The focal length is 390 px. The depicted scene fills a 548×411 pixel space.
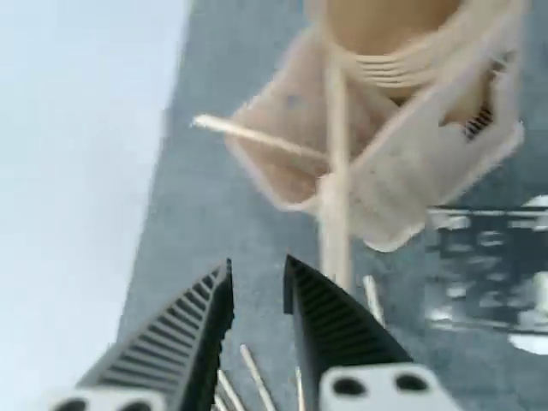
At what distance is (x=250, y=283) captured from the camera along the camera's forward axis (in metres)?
0.33

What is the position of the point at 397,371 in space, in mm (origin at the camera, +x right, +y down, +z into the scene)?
(25, 33, 76)

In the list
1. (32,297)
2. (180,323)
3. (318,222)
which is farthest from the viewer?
(32,297)

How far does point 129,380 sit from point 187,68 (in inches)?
14.65

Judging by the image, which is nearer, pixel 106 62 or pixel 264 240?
pixel 264 240

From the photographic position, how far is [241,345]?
31.7 centimetres

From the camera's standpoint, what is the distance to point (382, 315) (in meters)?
0.28

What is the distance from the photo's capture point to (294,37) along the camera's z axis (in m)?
0.36

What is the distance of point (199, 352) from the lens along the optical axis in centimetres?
8.7

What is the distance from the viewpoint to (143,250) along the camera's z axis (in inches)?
14.89

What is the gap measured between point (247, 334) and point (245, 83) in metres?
0.23

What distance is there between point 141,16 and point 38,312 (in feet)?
1.12

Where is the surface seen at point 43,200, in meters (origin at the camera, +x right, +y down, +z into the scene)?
(-0.223, -0.001, 0.390)

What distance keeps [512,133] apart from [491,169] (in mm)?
29

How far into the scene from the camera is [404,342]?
272mm

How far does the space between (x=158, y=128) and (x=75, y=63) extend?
0.10m

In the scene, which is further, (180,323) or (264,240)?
(264,240)

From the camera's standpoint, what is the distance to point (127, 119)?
0.42 metres

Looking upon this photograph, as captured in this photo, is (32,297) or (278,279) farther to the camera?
(32,297)

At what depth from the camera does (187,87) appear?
39.9 cm

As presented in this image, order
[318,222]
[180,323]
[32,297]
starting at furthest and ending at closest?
1. [32,297]
2. [318,222]
3. [180,323]

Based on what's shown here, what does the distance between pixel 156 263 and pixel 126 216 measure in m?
0.06

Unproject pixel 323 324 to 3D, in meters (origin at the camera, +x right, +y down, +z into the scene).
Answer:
(0.014, 0.030, 0.095)
